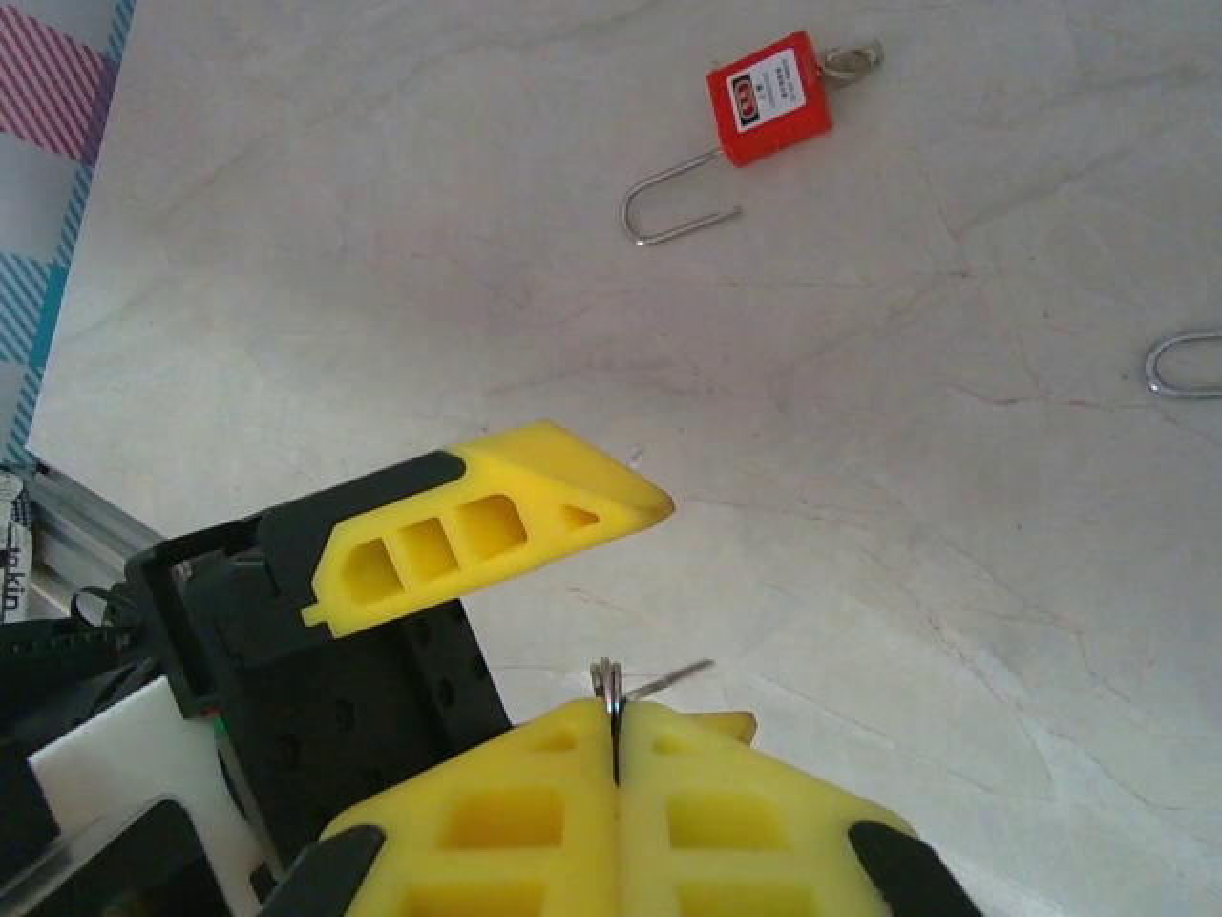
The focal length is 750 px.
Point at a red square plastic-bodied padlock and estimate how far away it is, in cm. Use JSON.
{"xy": [770, 96], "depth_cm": 31.8}
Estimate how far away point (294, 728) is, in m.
0.141
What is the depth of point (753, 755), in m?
0.075
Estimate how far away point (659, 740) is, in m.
0.080
